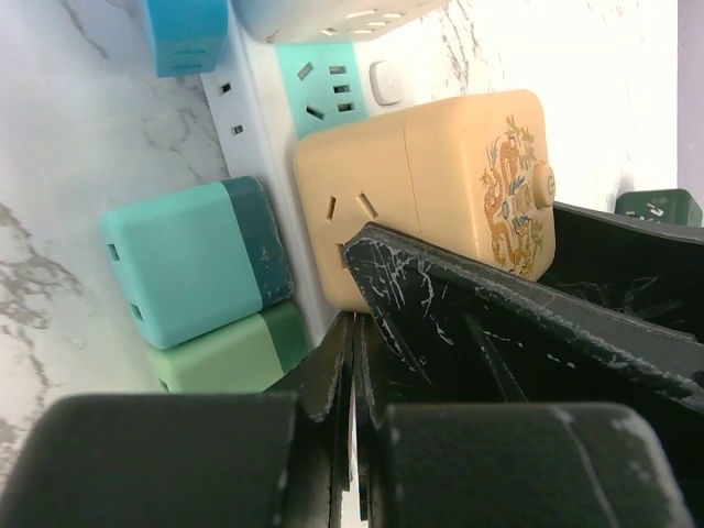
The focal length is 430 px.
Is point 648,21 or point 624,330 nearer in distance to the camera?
point 624,330

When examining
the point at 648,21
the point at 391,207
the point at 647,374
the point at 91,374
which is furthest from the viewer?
the point at 648,21

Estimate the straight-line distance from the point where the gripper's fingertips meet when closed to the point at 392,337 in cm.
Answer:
4.0

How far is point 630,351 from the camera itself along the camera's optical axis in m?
0.073

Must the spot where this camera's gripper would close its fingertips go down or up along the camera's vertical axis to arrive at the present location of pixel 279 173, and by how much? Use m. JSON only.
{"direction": "up", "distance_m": 0.046}

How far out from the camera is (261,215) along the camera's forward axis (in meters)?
0.132

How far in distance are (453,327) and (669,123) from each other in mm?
569

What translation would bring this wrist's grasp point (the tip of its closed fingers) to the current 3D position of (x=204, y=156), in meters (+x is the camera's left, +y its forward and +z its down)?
(0.053, 0.002, -0.057)

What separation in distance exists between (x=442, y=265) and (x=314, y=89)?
0.074 meters

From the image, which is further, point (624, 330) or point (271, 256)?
point (271, 256)

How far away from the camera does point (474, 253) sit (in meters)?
0.099

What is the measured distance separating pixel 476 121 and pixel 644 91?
470 millimetres

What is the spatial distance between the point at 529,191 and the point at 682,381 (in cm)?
6.4

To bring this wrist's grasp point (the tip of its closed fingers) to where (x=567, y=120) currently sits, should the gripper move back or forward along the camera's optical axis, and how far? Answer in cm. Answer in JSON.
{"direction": "forward", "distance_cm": 18.4}

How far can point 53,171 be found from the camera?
0.123 m

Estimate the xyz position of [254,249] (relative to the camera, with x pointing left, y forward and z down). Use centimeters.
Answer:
(3.2, 13.1, -0.5)

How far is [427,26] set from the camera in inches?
8.76

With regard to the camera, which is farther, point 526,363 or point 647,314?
point 647,314

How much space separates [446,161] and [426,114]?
1.1cm

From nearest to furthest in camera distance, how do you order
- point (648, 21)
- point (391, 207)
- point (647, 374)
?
point (647, 374)
point (391, 207)
point (648, 21)

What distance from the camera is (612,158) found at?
39.7 centimetres

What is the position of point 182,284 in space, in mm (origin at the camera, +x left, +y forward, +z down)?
(49, 120, 5)

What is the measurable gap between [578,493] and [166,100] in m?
0.155

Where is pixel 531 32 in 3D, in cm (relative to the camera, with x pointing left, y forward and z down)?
(-11.9, 29.1, -15.9)

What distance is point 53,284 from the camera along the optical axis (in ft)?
0.408

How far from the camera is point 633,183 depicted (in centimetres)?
43.8

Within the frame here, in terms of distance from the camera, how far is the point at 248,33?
119 mm
